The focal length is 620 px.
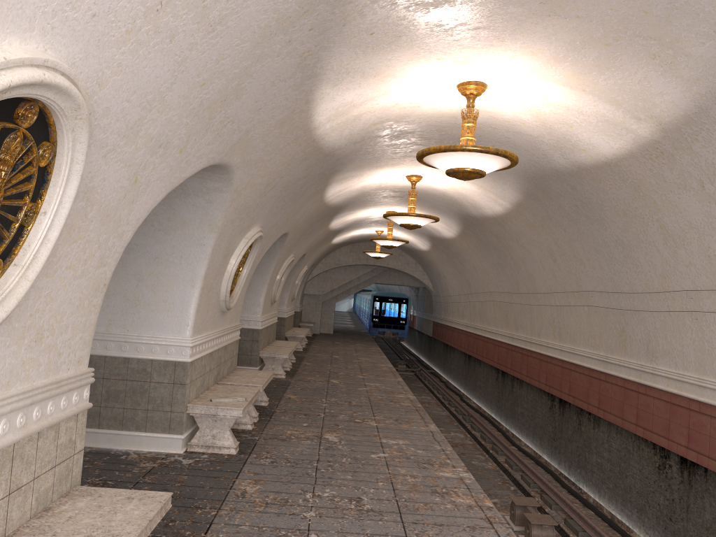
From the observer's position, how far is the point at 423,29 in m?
4.77

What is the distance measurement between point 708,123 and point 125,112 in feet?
14.8

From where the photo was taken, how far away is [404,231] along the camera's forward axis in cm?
1952

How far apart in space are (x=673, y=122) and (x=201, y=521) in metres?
5.13

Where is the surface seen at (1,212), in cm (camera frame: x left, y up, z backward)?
(145, 23, -253)

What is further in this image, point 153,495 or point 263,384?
point 263,384

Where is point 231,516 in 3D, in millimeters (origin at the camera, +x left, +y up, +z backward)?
(1004, -1972, -4932)

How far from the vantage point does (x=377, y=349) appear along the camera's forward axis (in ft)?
69.5

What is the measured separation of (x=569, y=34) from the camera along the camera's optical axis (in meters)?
4.83

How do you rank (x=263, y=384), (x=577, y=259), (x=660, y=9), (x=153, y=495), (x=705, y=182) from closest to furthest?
1. (x=153, y=495)
2. (x=660, y=9)
3. (x=705, y=182)
4. (x=263, y=384)
5. (x=577, y=259)

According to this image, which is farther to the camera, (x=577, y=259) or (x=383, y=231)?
(x=383, y=231)

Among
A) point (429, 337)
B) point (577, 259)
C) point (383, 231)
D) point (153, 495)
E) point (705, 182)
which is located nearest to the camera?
point (153, 495)

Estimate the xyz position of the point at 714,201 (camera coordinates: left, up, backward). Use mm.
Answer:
(-3319, 622, -5777)

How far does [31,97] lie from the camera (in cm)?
230

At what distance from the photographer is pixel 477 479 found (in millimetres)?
10579

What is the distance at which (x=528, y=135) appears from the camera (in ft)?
24.2

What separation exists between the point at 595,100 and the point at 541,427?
7.95 m

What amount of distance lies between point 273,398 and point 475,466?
13.2ft

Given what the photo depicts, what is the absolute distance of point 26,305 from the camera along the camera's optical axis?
3024 mm

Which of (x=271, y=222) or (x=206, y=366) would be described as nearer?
(x=206, y=366)

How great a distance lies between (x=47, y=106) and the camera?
2467mm

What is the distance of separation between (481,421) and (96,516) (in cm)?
1159

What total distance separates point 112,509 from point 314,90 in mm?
3493
